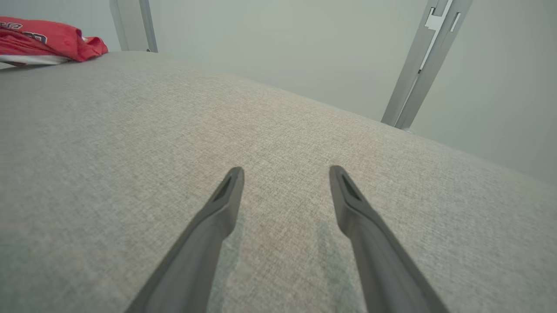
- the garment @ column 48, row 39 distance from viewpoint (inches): 12
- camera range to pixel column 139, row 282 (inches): 4
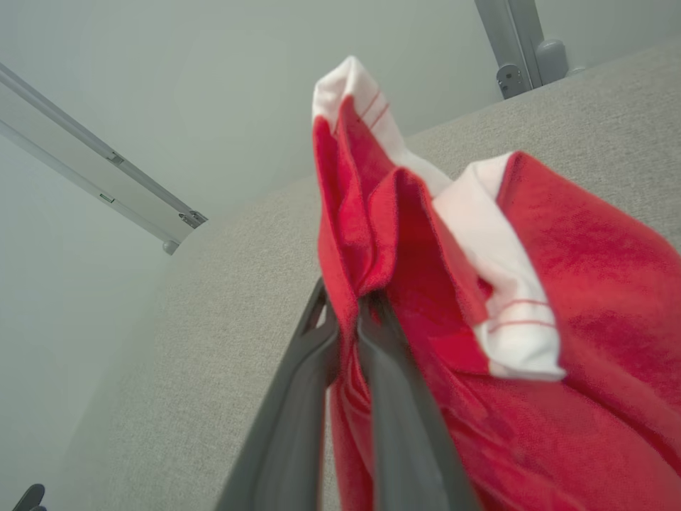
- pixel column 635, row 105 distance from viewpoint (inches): 9
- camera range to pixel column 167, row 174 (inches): 40
